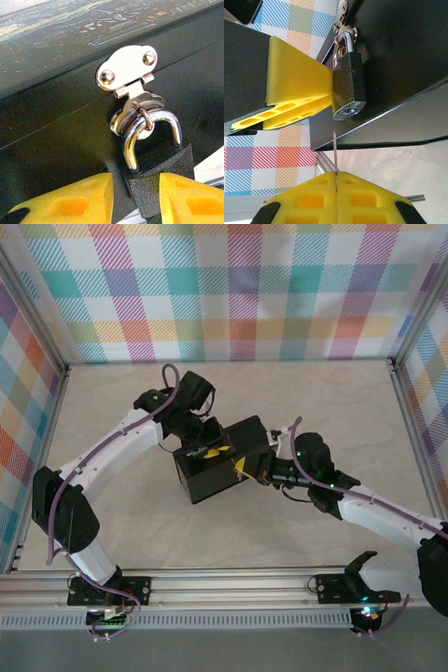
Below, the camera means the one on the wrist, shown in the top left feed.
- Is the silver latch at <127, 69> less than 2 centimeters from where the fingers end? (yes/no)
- No
